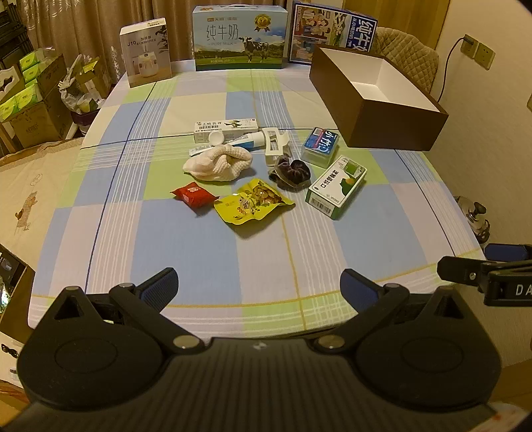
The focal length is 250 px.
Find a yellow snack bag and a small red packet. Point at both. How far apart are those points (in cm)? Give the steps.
Yellow snack bag: pixel (253, 206), depth ~ 35.6 cm
Small red packet: pixel (194, 195), depth ~ 34.7 cm
Difference across the image ~ 8.7 cm
Depth difference = 35.6 - 34.7 = 0.9 cm
Straight-line distance = sqrt(difference across the image**2 + depth difference**2) = sqrt(8.7**2 + 0.9**2) = 8.7 cm
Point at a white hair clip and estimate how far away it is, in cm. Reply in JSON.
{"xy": [275, 144], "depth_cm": 43.6}
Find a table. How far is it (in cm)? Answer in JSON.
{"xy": [199, 253], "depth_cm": 32.4}
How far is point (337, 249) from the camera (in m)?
0.337
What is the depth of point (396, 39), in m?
0.673
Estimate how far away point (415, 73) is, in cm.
78.0
